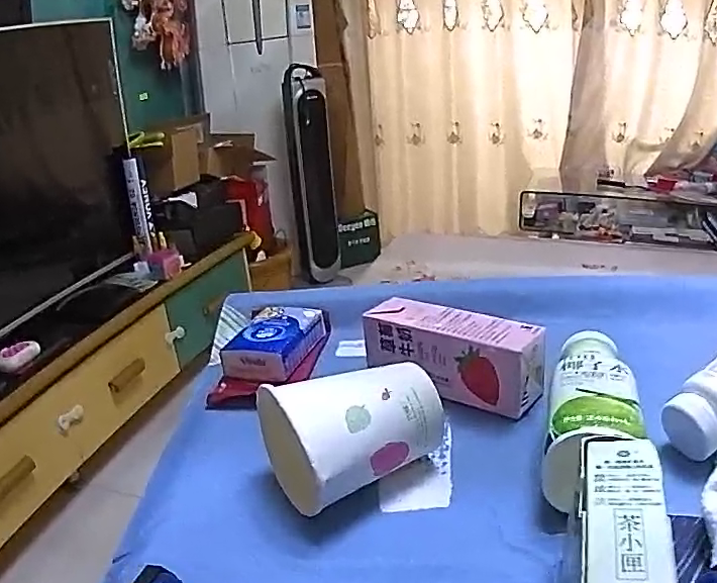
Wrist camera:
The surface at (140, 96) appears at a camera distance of 2.36 m.
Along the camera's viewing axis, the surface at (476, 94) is 2.81 m out.
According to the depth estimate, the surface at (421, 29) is 2.77 m from the camera.
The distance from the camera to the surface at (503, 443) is 0.35 m.
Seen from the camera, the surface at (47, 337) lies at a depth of 1.55 m.
